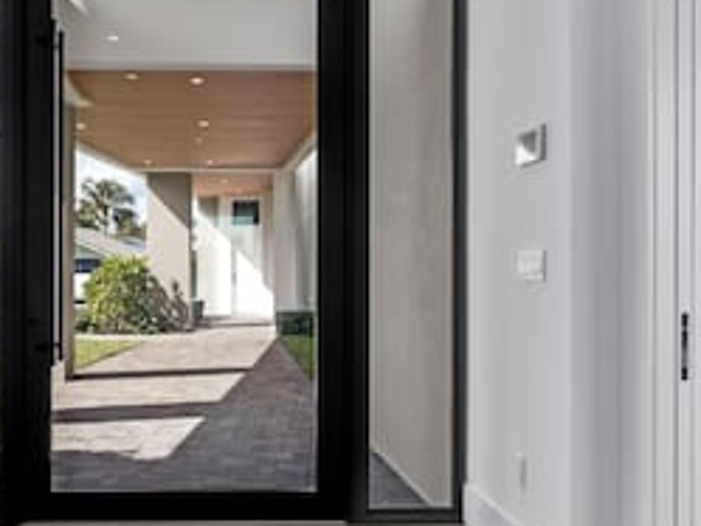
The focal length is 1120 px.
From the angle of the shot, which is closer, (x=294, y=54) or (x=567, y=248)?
(x=567, y=248)

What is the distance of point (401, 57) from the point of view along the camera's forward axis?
15.4ft

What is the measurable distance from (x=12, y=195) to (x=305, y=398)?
145 centimetres

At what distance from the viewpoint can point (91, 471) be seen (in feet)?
14.7

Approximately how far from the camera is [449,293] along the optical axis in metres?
4.65

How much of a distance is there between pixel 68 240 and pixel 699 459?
2.55 m

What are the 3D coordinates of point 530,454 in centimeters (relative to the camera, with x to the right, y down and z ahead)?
(58, 63, 379)

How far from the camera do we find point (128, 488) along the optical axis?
14.8 feet

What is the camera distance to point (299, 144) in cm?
461

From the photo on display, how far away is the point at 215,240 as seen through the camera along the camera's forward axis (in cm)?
450

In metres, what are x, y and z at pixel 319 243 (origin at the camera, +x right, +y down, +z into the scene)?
(-0.13, -0.08, 4.59)

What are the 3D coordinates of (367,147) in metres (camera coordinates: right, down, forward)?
(0.06, -0.47, 4.60)

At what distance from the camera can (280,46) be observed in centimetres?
463

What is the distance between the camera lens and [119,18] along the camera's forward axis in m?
4.57

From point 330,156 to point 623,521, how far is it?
1906 mm

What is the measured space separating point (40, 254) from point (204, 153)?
78cm

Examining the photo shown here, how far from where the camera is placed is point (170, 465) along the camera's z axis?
4.54m

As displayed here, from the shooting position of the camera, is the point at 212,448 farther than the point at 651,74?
Yes

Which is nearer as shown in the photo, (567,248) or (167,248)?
(567,248)

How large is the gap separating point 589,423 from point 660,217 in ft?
2.13

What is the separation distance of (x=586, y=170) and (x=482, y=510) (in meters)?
1.54
